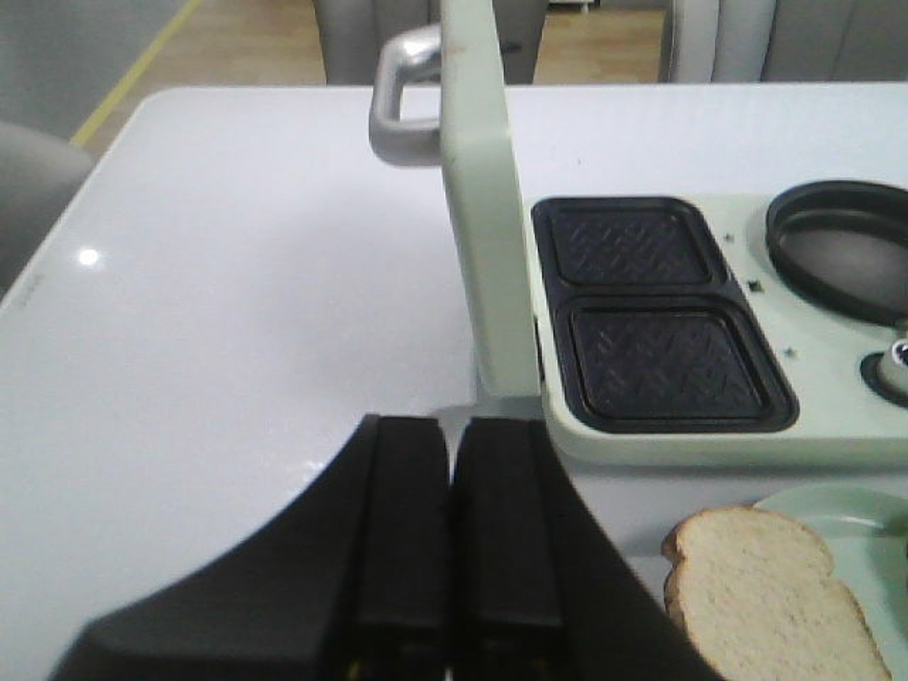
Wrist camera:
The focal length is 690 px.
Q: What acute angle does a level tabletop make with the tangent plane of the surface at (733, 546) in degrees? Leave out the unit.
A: 16
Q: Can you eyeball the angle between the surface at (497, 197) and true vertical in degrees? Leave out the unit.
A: 21
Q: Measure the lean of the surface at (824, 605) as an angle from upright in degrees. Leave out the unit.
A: 84
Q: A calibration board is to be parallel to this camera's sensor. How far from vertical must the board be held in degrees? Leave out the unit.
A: 45
